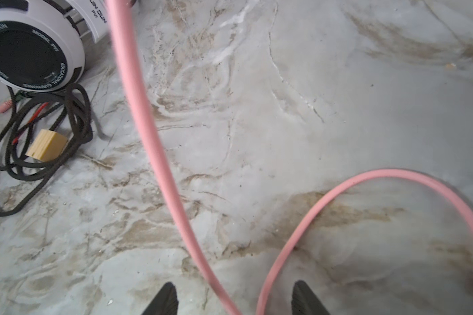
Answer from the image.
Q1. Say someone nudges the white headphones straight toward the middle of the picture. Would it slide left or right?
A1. Right.

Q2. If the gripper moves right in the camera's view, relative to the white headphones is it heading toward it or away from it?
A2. Away from it.

